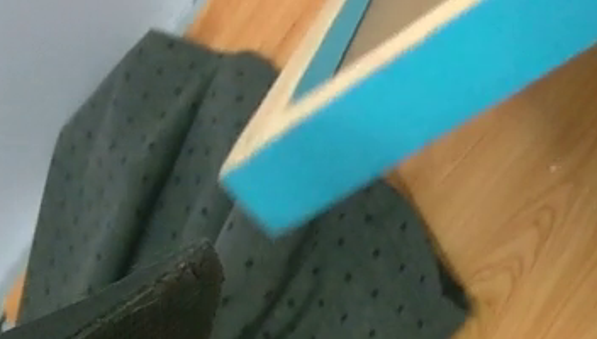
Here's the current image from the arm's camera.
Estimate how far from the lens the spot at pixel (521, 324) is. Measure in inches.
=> 13.4in.
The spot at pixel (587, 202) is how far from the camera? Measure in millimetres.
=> 333mm.
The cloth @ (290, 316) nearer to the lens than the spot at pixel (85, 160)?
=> Yes.
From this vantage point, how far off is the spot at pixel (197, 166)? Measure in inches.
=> 19.1in.
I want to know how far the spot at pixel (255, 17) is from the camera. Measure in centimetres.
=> 52.5cm.
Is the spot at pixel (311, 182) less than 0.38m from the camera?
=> Yes.
